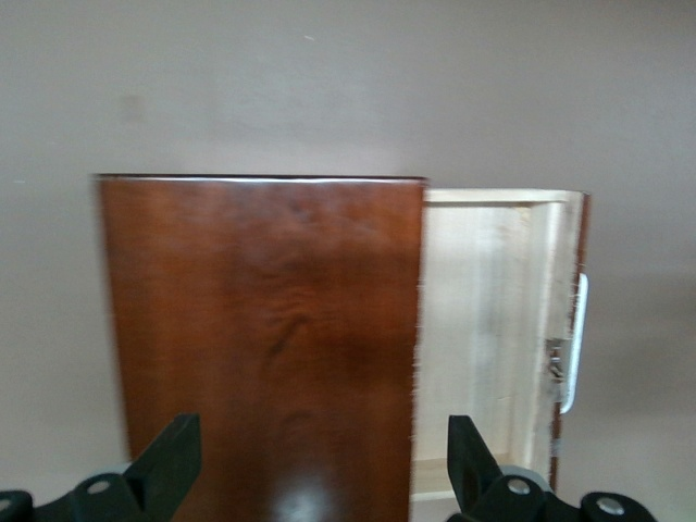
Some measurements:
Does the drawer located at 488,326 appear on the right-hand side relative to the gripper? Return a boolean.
True

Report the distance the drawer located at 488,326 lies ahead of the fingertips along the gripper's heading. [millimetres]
293mm

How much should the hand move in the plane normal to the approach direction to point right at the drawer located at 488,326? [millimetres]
Right: 160mm, down: 30mm

